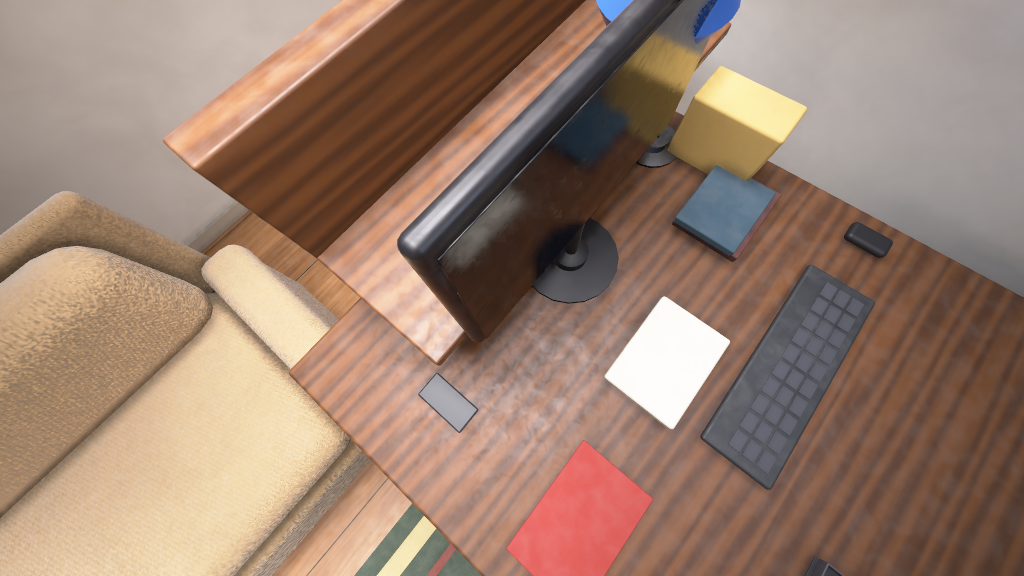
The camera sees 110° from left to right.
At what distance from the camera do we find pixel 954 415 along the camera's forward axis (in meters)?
0.877

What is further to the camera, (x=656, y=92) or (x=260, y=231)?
(x=260, y=231)

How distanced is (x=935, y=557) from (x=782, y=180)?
3.175ft

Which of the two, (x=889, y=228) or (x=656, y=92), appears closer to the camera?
(x=656, y=92)

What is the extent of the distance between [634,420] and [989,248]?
1.184 m

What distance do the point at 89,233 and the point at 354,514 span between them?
132.4 centimetres

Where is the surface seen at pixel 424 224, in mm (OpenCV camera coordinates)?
(-83, -60, 348)

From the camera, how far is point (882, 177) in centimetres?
110.6

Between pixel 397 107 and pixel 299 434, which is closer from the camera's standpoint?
pixel 397 107

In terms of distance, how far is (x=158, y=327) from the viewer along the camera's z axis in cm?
112.9

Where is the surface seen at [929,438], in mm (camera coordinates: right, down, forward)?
(988, 356, 864)

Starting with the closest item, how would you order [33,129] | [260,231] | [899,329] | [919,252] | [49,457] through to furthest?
[899,329] < [919,252] < [49,457] < [33,129] < [260,231]

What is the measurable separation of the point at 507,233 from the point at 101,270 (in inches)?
46.66

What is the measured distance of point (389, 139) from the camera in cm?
70.7

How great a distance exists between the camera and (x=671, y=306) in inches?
38.26

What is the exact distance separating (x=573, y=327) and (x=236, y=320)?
3.928 ft

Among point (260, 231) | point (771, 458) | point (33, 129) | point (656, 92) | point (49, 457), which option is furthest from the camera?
point (260, 231)

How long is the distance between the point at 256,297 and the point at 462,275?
1.161 meters

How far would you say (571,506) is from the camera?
33.51 inches

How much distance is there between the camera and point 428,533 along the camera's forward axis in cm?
147.8

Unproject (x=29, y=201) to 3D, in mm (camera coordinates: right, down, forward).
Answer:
(-1814, -325, 1374)

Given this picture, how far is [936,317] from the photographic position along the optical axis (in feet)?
3.129

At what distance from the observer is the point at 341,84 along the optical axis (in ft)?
1.849
